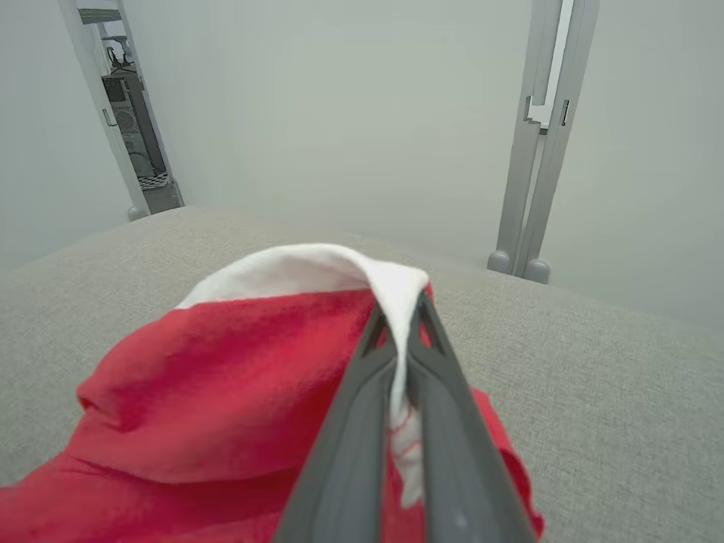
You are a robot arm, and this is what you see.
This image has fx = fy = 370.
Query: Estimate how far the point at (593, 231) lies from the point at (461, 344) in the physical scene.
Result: 16.6 in
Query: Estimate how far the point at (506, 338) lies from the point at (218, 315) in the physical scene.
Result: 9.2 in
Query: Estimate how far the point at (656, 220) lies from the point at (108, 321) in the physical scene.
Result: 26.7 in
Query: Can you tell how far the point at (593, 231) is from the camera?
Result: 22.3 in
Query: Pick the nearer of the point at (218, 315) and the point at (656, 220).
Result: the point at (218, 315)
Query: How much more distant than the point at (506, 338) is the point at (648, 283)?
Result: 10.4 in
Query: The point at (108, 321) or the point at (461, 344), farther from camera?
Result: the point at (108, 321)
